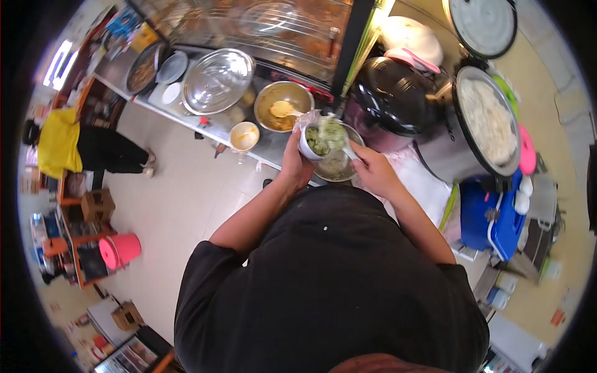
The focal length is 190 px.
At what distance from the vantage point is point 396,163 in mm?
647

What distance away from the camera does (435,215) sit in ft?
2.095

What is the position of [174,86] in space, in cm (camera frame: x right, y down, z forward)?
(-50.5, -36.8, 49.2)

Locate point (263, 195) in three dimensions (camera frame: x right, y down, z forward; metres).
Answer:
(-0.106, 0.020, 0.407)

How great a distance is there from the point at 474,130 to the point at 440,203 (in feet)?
1.079

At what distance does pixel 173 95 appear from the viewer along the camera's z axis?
495 mm

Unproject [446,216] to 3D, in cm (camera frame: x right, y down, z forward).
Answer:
(56.1, 12.3, 65.5)

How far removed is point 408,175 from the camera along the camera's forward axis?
2.074 feet

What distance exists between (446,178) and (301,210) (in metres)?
0.634

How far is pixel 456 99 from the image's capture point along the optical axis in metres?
0.372

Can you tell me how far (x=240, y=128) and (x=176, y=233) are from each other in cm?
163.3

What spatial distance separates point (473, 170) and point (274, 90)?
2.747ft

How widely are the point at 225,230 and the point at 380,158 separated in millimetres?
367

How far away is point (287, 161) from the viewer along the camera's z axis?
0.411m

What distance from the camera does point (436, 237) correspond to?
0.346m

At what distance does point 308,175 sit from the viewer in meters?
0.447

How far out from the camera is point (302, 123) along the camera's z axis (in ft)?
1.397
